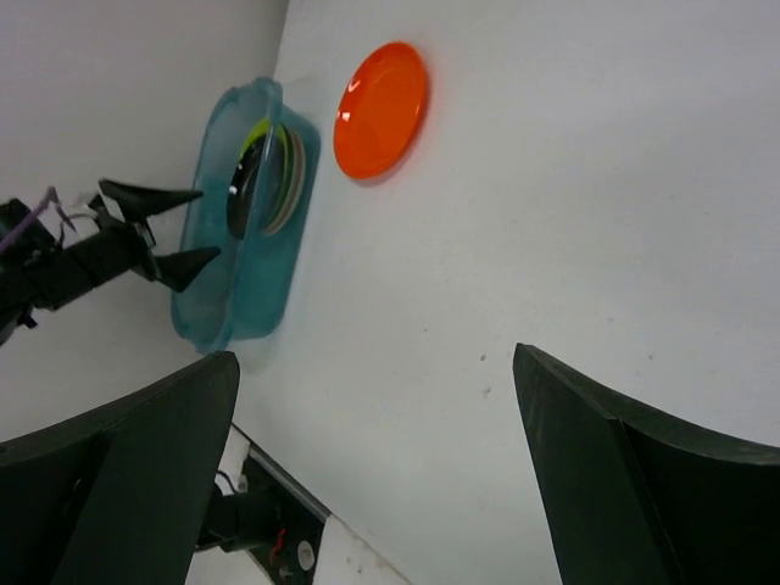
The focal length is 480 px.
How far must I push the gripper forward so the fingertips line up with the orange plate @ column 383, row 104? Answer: 16.4 in.
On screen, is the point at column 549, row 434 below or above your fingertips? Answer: Below.
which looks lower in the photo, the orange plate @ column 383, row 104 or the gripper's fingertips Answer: The gripper's fingertips.
